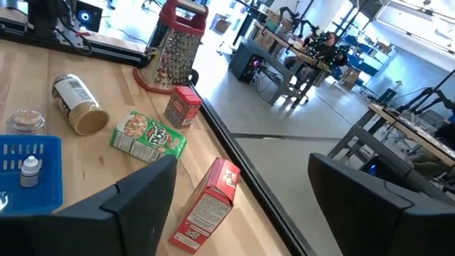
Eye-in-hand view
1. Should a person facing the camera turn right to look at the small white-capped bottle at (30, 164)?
yes
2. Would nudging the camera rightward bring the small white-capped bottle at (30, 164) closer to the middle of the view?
no
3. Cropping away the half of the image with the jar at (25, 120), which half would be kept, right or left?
right
